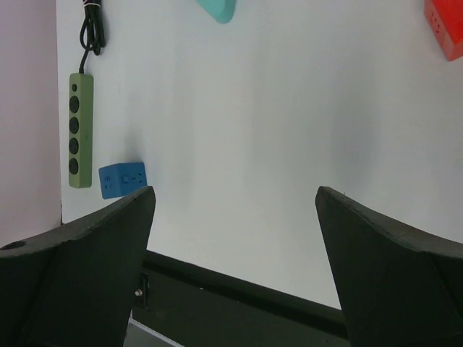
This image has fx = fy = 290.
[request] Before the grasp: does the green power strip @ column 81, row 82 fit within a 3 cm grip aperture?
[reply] no
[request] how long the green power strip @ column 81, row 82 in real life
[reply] approximately 25 cm
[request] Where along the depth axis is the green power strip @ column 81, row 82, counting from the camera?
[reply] approximately 61 cm
